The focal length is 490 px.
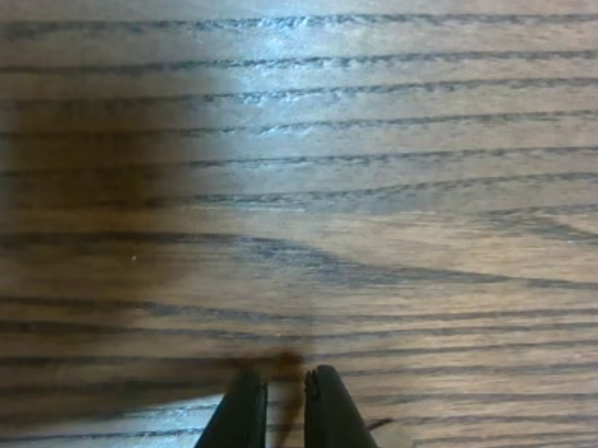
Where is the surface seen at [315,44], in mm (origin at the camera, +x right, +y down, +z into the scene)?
(3, -34, 93)

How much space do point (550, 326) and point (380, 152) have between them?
0.06 metres

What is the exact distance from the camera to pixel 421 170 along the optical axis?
4.12 inches

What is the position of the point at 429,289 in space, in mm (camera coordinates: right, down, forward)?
(29, 15, 111)

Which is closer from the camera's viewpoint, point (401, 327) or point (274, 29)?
point (274, 29)

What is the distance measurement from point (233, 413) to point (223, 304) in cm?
2.8

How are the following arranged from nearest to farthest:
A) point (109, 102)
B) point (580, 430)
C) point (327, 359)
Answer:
1. point (109, 102)
2. point (327, 359)
3. point (580, 430)

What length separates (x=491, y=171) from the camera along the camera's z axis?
109 millimetres

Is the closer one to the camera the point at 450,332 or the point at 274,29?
the point at 274,29

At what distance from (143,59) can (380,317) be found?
71 millimetres

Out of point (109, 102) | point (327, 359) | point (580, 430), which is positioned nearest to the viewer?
point (109, 102)

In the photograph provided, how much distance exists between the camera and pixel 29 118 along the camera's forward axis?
82mm

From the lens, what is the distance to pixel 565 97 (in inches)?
4.37

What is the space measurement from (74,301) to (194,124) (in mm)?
40

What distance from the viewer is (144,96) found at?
87 millimetres

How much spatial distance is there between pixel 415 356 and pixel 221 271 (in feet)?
0.16

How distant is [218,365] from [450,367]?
5.4cm

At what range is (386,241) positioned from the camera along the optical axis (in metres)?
0.10

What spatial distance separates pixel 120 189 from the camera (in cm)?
8.8

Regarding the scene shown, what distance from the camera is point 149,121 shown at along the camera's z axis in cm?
8.8

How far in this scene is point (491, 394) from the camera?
0.12 meters

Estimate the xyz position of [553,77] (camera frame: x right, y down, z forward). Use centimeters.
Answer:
(5.6, -3.2, 10.9)
